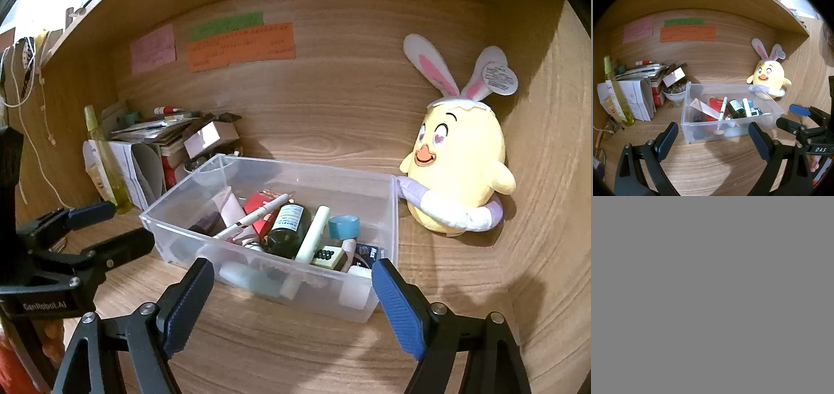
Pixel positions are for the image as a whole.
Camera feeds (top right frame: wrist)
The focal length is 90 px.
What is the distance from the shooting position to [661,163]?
0.451ft

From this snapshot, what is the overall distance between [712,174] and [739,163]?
0.06 m

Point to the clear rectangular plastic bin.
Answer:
(689, 114)

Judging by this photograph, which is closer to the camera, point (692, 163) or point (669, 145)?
point (669, 145)

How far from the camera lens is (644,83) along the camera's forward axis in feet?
0.62

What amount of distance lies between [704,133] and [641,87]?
18.4 centimetres

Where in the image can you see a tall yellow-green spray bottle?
(616,90)

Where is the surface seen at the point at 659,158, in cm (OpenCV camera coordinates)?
(-4.6, 5.3, 5.7)

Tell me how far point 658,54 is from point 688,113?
0.26 meters

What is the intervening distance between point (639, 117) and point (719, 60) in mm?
360

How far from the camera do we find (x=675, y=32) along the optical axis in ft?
0.82

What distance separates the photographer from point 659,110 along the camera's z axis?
0.895ft

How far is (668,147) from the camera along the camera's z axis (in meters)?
0.07

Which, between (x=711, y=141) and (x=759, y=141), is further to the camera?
(x=711, y=141)

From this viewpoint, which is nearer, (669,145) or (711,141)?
(669,145)

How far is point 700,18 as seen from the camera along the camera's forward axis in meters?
0.24

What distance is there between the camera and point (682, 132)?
218 millimetres

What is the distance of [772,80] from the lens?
304mm

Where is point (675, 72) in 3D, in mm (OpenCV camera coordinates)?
(-121, -78, 269)
